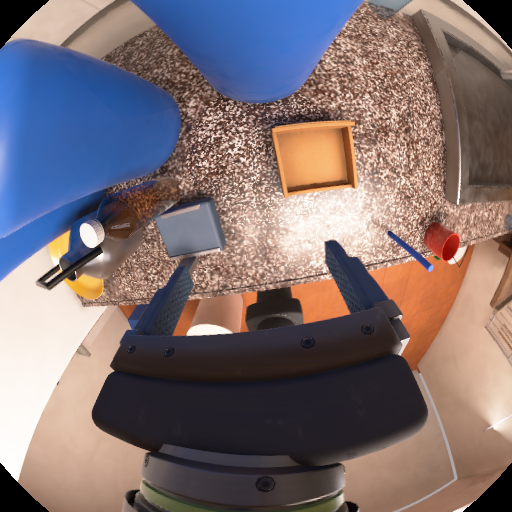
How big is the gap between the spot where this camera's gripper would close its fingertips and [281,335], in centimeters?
9.4

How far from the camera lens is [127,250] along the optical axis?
404mm

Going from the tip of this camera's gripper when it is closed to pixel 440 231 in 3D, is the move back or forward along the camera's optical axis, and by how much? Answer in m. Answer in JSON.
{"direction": "forward", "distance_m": 0.226}

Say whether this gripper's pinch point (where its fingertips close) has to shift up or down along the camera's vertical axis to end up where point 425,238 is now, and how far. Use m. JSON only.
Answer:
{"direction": "up", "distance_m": 0.059}

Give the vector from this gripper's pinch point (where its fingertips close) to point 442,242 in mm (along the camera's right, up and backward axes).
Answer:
(504, 43, -211)

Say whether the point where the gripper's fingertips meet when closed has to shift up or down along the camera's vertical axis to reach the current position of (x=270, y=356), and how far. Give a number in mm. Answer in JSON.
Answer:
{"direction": "down", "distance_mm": 25}

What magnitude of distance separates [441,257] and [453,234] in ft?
0.24

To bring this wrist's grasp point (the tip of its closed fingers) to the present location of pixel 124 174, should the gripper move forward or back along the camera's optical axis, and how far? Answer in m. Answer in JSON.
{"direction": "forward", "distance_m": 0.105}

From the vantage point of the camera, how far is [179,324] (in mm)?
1991

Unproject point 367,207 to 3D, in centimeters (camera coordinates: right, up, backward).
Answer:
(27.2, 11.8, -42.1)

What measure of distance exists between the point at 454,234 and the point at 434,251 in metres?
0.09

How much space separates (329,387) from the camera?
0.137 feet

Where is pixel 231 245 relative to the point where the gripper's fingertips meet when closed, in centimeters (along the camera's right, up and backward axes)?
(-5.9, 3.2, -32.9)

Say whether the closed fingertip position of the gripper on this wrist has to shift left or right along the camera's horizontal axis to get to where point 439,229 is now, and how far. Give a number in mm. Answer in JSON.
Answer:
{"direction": "right", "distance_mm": 520}

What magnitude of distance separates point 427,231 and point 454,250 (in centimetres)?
11.1

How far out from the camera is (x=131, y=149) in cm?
22.1

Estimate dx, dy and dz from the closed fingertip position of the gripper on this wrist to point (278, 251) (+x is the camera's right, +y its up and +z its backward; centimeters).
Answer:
(5.7, 1.8, -33.3)

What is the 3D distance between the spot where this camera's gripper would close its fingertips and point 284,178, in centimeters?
26.4

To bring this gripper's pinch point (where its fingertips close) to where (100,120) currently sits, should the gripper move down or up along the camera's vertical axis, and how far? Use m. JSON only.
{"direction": "up", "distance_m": 0.155}

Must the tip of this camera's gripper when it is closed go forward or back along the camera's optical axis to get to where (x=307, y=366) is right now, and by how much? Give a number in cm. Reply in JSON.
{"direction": "back", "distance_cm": 10.4}
